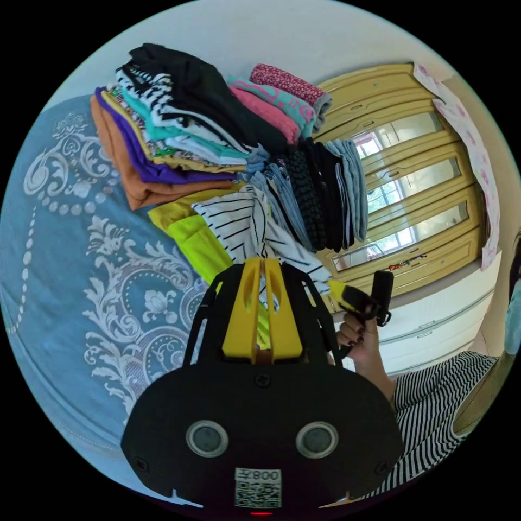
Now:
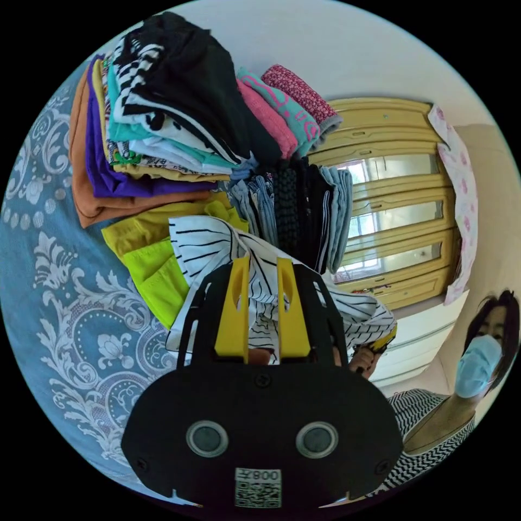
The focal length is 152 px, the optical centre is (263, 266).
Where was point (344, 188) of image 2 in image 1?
[352, 156]
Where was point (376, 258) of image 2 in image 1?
[407, 227]
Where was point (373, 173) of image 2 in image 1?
[385, 141]
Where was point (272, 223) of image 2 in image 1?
[293, 203]
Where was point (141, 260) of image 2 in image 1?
[183, 227]
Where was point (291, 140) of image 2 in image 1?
[292, 126]
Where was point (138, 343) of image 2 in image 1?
[182, 301]
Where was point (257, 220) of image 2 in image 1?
[279, 202]
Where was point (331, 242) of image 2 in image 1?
[353, 211]
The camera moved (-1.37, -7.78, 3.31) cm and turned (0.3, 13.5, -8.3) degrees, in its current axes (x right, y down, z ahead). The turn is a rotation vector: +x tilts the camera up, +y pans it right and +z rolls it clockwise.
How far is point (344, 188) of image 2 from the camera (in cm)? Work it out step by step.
Match in image 1: (352, 156)
Lens distortion: too large to triangulate
Estimated depth ≈ 43.5 cm
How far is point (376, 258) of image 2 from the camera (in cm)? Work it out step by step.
Match in image 1: (407, 227)
Lens distortion: too large to triangulate
Estimated depth ≈ 103.5 cm
